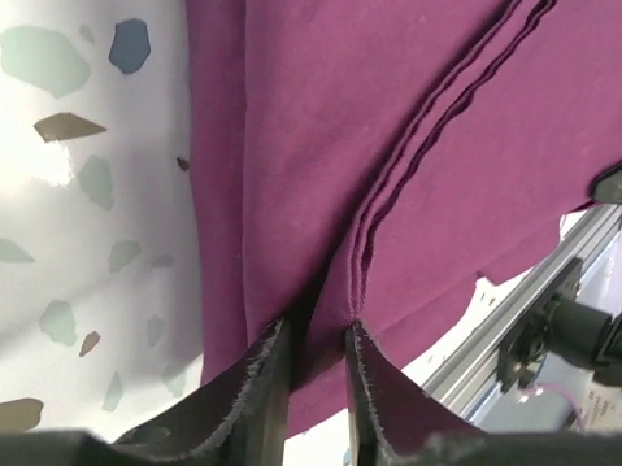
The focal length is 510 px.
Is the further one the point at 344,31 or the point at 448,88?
the point at 448,88

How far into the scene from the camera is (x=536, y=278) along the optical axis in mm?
508

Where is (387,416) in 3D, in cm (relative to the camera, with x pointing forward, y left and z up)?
(7.8, -1.2, -2.9)

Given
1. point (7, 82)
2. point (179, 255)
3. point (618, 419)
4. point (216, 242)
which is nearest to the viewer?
point (7, 82)

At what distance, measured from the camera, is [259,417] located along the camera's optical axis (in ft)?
0.26

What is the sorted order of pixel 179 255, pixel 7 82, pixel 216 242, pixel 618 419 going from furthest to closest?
pixel 618 419 > pixel 179 255 > pixel 216 242 > pixel 7 82

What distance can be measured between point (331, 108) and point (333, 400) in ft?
0.32

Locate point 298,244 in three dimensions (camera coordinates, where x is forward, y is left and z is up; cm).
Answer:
(15.0, 0.4, -0.3)

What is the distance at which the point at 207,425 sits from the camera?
0.08m

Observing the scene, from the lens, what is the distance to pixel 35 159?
5.56 inches

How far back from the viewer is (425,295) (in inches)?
7.63

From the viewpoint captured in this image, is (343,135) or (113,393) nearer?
(343,135)

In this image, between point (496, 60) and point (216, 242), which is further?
point (496, 60)

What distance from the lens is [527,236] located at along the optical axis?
0.26m

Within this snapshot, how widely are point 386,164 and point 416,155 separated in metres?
0.02

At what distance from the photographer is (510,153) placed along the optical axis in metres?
0.21

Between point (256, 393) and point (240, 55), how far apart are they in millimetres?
93

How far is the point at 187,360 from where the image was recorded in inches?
7.88

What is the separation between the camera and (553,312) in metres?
0.52

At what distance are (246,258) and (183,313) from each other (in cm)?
5.4

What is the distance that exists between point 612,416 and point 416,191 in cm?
90.5

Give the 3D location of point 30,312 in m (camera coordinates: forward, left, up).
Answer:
(0.152, 0.081, -0.023)

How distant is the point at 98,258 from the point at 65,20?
69 millimetres
